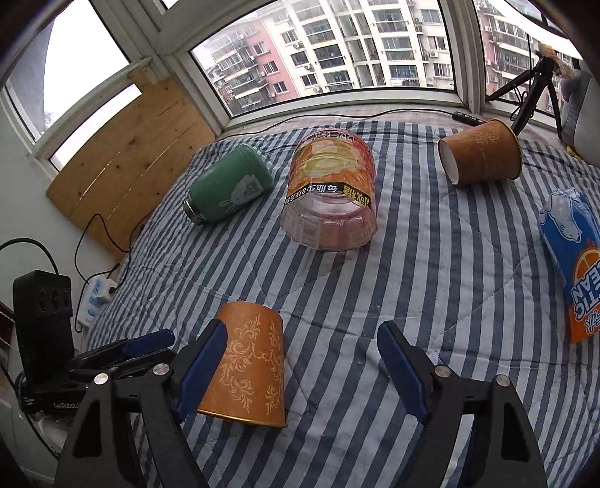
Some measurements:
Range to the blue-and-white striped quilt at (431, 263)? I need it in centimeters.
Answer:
17.9 centimeters
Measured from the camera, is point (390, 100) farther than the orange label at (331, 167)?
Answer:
yes
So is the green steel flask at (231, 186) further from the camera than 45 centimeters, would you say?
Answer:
no
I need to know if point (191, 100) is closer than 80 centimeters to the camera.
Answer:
yes
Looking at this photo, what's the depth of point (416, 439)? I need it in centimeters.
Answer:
10.9 centimeters
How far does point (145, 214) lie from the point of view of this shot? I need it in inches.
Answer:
19.2 inches
